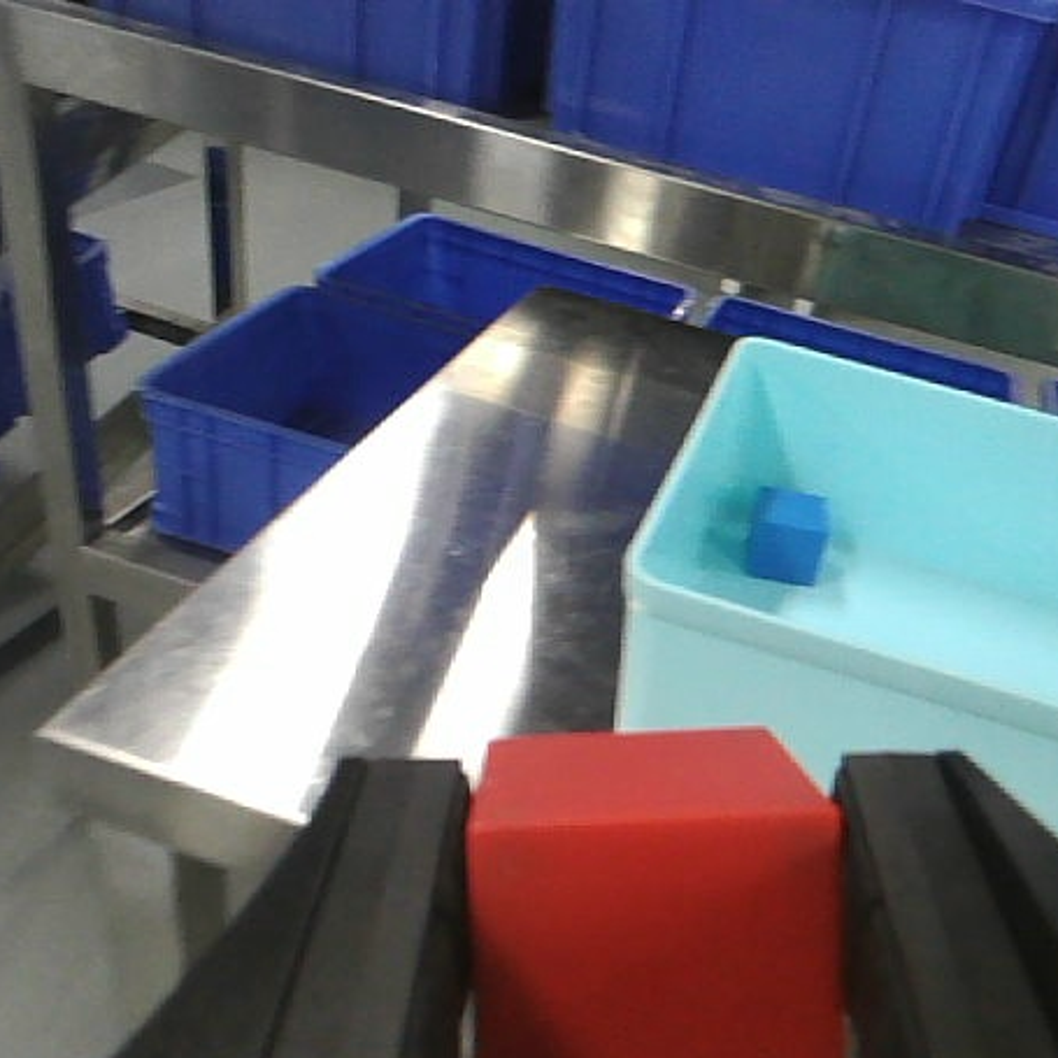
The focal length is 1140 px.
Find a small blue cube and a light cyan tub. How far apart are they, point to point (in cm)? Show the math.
Small blue cube: at (787, 531), depth ~ 55.5 cm
Light cyan tub: at (996, 631), depth ~ 57.1 cm
Difference in the image plane ~ 11.7 cm
Depth difference = 57.1 - 55.5 = 1.6 cm
Distance = sqrt(difference in the image plane**2 + depth difference**2) = sqrt(11.7**2 + 1.6**2) = 11.8 cm
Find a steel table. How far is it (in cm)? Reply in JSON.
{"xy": [403, 594], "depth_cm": 52.0}
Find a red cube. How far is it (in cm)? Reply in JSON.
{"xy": [652, 919], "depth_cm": 10.2}
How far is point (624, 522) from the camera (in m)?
0.599
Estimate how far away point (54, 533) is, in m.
1.099
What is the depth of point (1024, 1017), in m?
0.077
